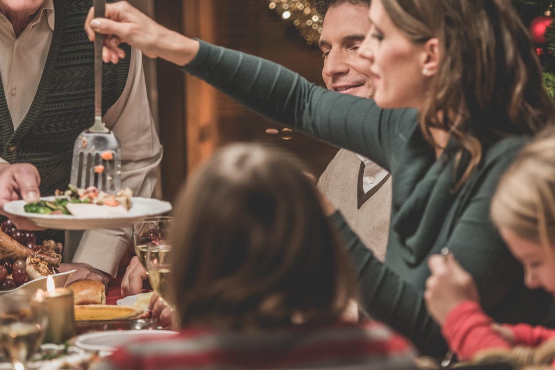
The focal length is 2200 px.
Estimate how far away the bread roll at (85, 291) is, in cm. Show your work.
Edge pixels: (68, 287), (105, 287)
Real span ≈ 6.3 cm
Span in pixels = 105 - 68 = 37 px
Distance from the camera = focal length · real span / span in pixels = 2200 · 6.3 / 37 = 374.6 cm
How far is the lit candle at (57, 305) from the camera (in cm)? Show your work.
Edge pixels: (52, 276), (52, 342)
Real span ≈ 10.5 cm
Span in pixels = 342 - 276 = 66 px
Distance from the camera = focal length · real span / span in pixels = 2200 · 10.5 / 66 = 350.0 cm
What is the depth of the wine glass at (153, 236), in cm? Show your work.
Edge pixels: (155, 216), (144, 269)
Real span ≈ 9.3 cm
Span in pixels = √((155 - 144)² + (269 - 216)²) = 54 px
Distance from the camera = focal length · real span / span in pixels = 2200 · 9.3 / 54 = 378.9 cm
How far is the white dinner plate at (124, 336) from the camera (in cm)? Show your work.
Edge pixels: (73, 339), (176, 333)
Real span ≈ 16.3 cm
Span in pixels = √((176 - 73)² + (339 - 333)²) = 103 px
Distance from the camera = focal length · real span / span in pixels = 2200 · 16.3 / 103 = 348.2 cm
